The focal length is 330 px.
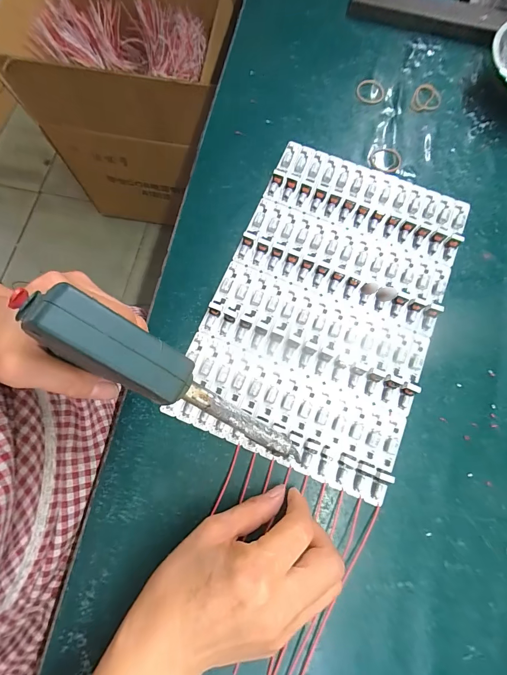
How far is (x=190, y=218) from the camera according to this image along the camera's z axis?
0.328 meters

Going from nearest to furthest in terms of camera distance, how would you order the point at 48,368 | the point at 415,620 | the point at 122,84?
the point at 48,368, the point at 415,620, the point at 122,84

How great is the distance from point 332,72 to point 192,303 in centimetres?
31.5

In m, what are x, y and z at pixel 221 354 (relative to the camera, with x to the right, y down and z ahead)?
(-0.028, 0.015, 0.291)

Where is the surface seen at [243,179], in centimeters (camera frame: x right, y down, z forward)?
(-1.0, -16.1, 33.6)

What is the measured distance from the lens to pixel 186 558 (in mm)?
203

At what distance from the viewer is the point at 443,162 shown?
13.66 inches

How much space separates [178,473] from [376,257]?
0.259m

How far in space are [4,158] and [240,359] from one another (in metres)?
1.411

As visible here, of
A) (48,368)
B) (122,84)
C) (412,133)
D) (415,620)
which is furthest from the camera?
(122,84)

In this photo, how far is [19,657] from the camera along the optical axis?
28.6cm

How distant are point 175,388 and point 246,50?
16.83 inches

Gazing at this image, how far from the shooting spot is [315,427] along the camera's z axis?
0.276 meters

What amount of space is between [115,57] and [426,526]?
3.770 feet

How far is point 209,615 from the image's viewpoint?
180mm

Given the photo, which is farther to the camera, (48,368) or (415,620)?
(415,620)

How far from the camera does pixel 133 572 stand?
0.810 ft

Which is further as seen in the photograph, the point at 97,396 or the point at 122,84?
the point at 122,84

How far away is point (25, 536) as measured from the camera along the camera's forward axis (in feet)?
0.868

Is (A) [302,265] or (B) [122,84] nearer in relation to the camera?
(A) [302,265]

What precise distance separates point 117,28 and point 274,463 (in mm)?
1088

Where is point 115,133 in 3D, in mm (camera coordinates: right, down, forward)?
(-317, -469, 761)

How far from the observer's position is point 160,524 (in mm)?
256
